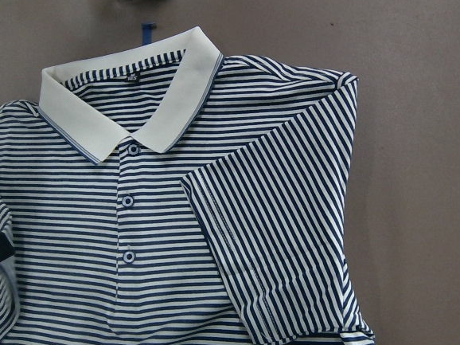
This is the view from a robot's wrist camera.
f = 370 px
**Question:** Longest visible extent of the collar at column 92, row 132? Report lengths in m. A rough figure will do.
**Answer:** 0.17 meters

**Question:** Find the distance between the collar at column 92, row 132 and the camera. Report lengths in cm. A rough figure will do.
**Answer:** 36 centimeters

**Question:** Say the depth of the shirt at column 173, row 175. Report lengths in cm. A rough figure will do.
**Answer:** 34 centimeters

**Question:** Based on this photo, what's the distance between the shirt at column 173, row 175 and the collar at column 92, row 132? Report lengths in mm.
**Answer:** 92 millimeters

